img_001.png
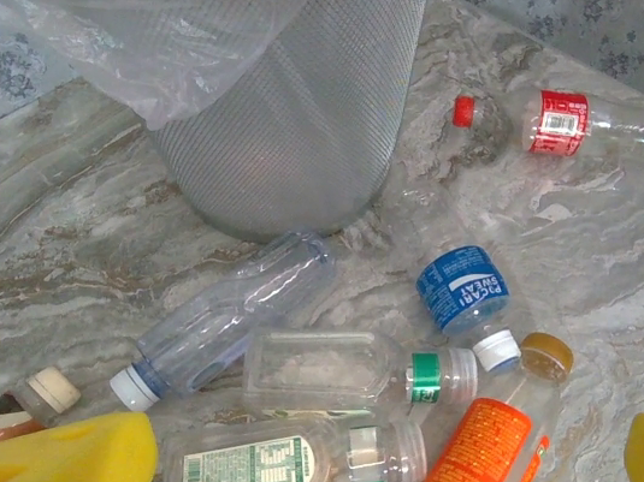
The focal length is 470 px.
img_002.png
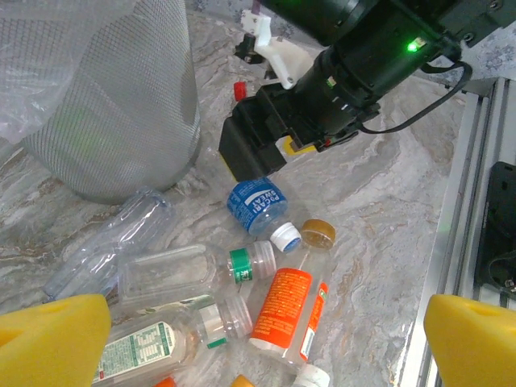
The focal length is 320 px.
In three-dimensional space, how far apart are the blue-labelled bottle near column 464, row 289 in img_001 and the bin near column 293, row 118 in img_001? approx. 0.167 m
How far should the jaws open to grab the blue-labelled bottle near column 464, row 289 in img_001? approx. 0.062 m
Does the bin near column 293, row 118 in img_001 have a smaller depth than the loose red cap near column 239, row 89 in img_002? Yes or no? yes
